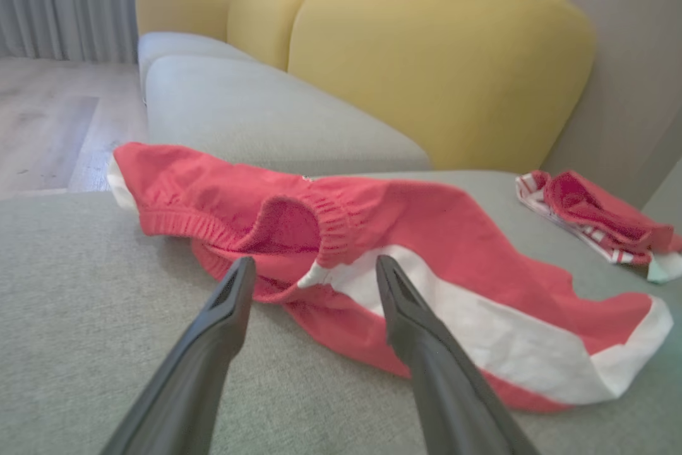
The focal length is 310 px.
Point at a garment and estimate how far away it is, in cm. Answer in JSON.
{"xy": [558, 346], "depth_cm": 15.1}
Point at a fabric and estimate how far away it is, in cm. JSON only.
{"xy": [634, 241], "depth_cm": 29.7}
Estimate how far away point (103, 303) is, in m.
0.168
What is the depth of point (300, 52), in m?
1.309
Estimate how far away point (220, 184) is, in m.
0.179
